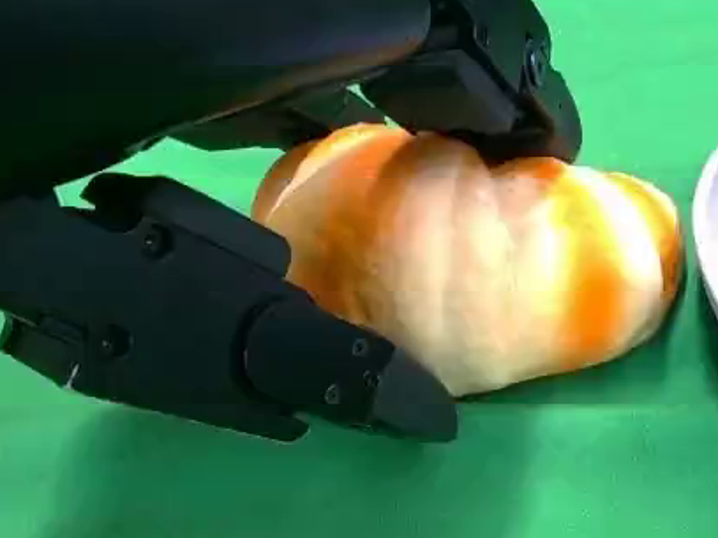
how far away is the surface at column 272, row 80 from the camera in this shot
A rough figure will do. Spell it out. three inches
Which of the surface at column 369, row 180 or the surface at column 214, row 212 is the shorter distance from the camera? the surface at column 214, row 212
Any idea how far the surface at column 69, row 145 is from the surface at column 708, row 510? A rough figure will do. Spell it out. five inches
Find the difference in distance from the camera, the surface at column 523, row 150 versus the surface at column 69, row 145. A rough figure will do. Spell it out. three inches
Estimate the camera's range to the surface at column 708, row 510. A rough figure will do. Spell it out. five inches
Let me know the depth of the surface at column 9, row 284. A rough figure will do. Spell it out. three inches
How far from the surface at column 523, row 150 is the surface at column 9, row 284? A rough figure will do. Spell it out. four inches
